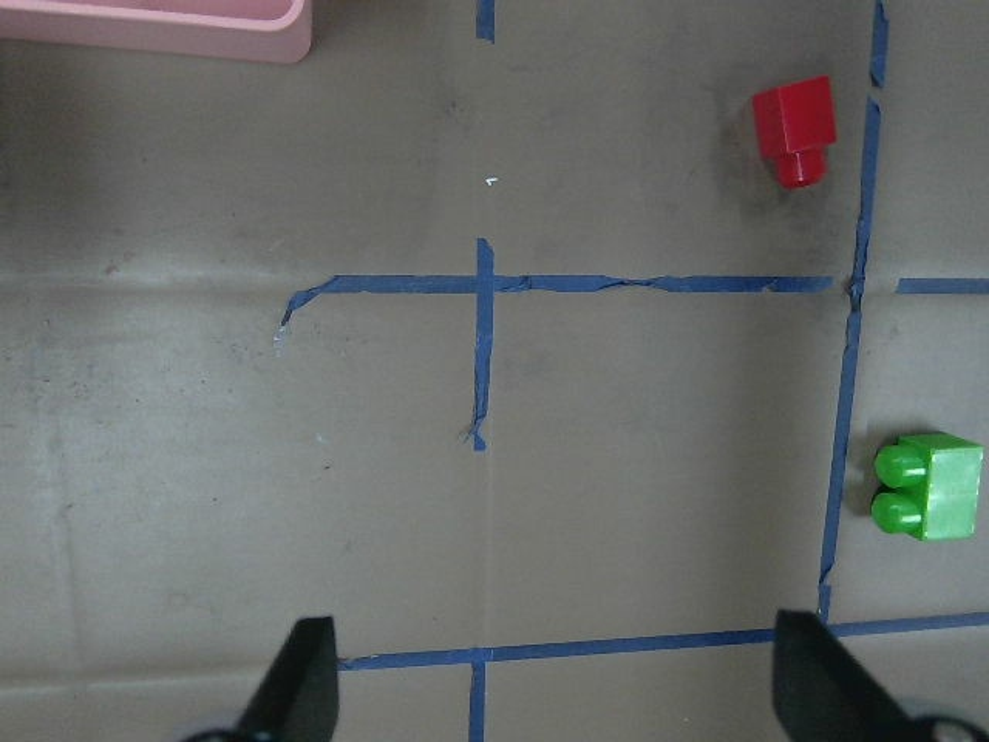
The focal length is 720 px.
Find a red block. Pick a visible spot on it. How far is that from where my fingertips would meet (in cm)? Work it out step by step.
Where the fingertips would meet: pixel (550, 629), depth ≈ 16.0 cm
Red block: pixel (795, 115), depth ≈ 39.5 cm
Forward = object depth - fingertip depth = 39.5 - 16.0 = 23.5 cm
Right of the fingertips ≈ 15.2 cm
Down from the fingertips ≈ -19.9 cm
Straight-line distance = sqrt(forward^2 + right^2 + down^2) = sqrt(23.5^2 + 15.2^2 + (-19.9)^2) = 34.3 cm
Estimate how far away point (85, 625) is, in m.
0.429
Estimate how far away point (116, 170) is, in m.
0.384
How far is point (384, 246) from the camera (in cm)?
41.0
